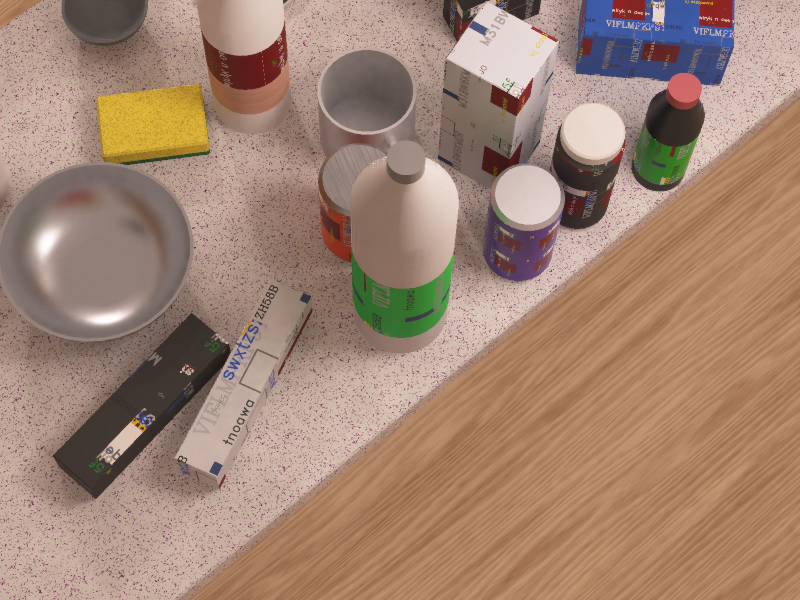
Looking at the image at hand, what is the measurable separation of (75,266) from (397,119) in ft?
1.115

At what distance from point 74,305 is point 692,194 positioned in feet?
4.336

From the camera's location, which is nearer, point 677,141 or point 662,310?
point 677,141

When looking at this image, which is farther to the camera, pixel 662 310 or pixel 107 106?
pixel 662 310

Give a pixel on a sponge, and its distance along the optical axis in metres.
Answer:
(153, 125), 1.682 metres

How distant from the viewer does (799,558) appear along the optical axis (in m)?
2.493

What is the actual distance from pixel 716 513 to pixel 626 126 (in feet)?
3.139

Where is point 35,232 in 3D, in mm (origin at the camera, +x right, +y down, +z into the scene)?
(-340, -63, 1642)

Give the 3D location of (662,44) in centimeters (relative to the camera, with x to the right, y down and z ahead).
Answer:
(24.9, -24.3, 167.3)

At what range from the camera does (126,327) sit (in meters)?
1.609

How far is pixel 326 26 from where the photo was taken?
1.755 m

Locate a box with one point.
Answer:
[143,405]

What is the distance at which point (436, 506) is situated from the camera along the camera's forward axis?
2514mm

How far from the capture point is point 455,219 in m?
1.421

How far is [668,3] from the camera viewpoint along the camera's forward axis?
5.524 ft

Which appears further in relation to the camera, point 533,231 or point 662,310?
point 662,310

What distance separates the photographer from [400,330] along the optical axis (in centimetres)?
157.0

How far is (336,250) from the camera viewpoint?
164.3 centimetres

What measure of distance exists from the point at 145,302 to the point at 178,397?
110 mm
